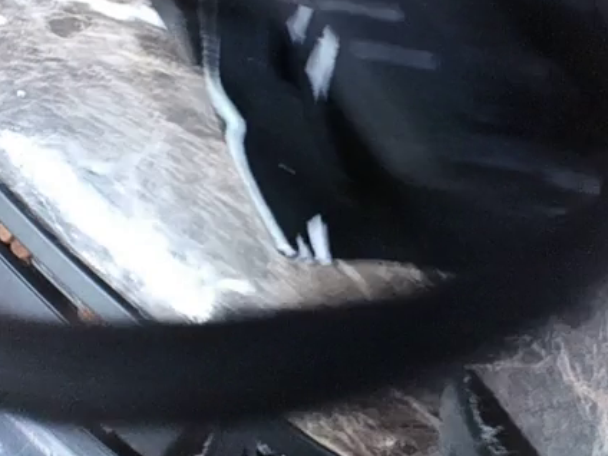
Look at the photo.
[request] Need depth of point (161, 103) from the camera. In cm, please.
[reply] 15 cm
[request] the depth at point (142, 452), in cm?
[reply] 15 cm
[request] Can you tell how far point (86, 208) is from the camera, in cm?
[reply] 15 cm
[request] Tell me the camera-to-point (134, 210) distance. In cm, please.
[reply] 15 cm
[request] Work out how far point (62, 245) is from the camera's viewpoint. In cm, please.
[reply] 15 cm
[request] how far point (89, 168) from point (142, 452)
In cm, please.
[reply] 9 cm
